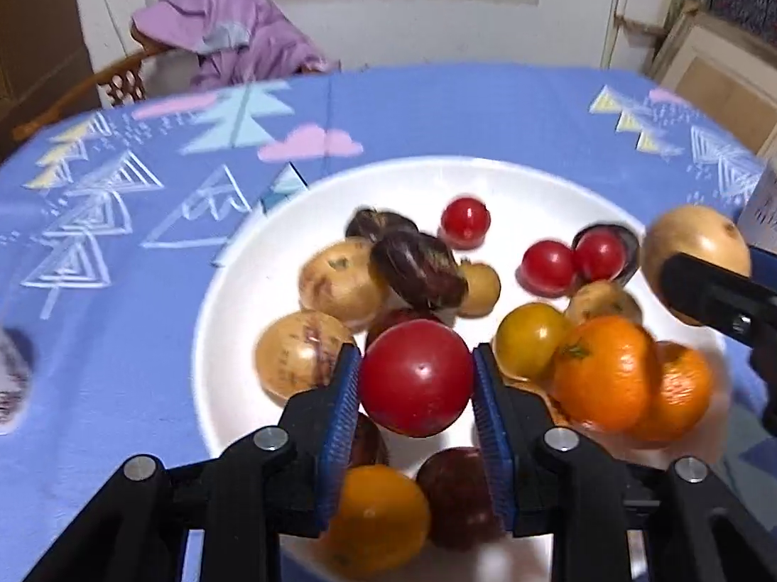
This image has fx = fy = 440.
Q: The red tomato located at (414, 379) width?
A: 2.9 cm
Q: For this image, determine the depth of the plate.
A: 12.2 cm
